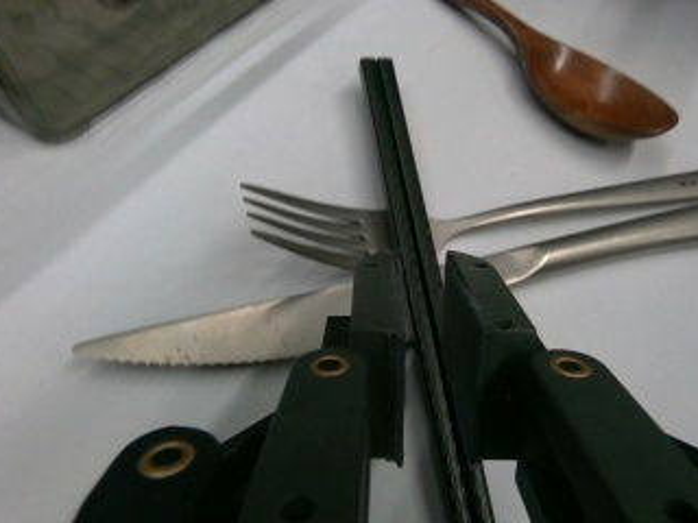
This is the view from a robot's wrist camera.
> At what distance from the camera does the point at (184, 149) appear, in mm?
162
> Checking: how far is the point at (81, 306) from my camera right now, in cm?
13.0
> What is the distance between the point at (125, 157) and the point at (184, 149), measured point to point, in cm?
1.9
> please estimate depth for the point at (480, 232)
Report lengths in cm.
14.9
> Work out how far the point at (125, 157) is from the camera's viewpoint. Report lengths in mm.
159
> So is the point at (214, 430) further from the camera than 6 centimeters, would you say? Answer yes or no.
yes
